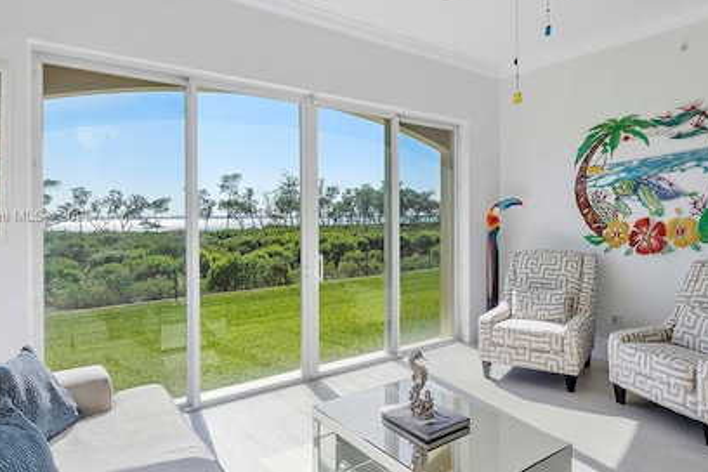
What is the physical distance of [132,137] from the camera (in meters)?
3.22

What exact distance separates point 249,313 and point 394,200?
152 cm

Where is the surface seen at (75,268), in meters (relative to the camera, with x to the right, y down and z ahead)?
(-1.58, 0.18, 3.11)

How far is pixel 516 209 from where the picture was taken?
4.63 m

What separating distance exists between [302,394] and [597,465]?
6.41 ft

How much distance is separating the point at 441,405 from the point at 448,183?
281 centimetres

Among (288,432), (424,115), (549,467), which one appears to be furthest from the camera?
(424,115)

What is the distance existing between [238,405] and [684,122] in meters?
3.75

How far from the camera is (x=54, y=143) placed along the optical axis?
3019mm

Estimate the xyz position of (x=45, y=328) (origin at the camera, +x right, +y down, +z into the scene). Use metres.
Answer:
(-1.69, 0.51, 3.04)

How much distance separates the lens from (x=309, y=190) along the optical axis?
3783mm

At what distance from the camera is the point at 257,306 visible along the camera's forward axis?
3.68m

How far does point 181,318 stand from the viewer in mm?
3410

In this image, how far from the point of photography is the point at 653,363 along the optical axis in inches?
107

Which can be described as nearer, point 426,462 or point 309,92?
point 426,462

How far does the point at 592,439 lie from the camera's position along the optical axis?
8.58 ft

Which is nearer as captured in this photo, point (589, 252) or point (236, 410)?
point (236, 410)

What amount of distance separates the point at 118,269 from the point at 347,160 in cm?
178

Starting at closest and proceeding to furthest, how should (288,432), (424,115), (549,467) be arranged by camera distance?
(549,467)
(288,432)
(424,115)

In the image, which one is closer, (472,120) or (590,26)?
(590,26)

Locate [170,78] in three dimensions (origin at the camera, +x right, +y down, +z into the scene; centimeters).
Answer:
(-114, -101, 330)

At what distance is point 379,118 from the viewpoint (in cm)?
420

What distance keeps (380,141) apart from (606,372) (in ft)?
8.65
